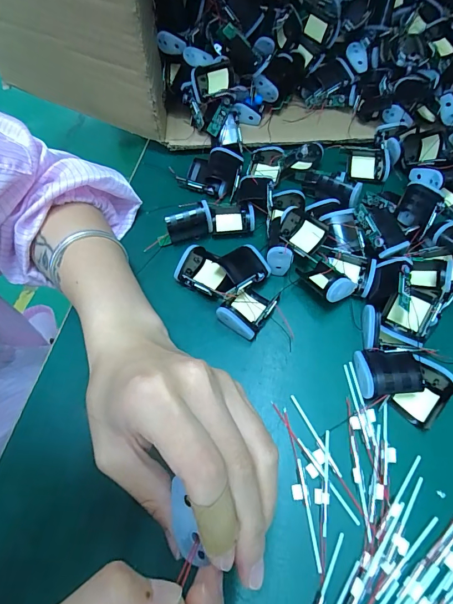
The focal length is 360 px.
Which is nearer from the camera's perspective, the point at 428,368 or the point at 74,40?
the point at 428,368

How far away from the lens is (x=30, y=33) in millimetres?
349

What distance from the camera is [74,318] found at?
300mm

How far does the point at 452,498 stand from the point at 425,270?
17.2 centimetres

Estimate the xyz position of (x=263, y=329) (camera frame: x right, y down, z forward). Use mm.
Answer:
(31, 21, 303)

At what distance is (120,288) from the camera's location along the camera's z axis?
0.856ft

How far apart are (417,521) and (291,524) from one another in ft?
0.262

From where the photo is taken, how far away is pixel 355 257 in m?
0.316

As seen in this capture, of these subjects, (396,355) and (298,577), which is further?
(396,355)

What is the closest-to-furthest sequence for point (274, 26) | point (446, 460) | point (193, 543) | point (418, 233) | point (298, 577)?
1. point (193, 543)
2. point (298, 577)
3. point (446, 460)
4. point (418, 233)
5. point (274, 26)

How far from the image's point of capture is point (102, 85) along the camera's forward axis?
361mm

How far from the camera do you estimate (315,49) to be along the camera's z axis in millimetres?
416

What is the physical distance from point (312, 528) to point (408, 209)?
0.268 m

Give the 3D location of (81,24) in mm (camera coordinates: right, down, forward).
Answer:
(-130, -250, 311)

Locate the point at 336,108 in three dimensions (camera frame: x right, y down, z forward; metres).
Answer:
(0.135, -0.238, 0.417)

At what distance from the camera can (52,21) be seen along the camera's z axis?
0.327 metres

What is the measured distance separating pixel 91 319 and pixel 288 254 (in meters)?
0.161

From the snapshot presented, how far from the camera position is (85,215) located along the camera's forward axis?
0.306 meters

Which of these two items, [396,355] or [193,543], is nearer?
[193,543]

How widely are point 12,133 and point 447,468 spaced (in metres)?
0.411

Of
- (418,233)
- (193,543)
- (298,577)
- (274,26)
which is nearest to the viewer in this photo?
(193,543)

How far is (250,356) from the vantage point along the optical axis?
29.8cm

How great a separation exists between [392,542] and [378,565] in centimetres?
1.5
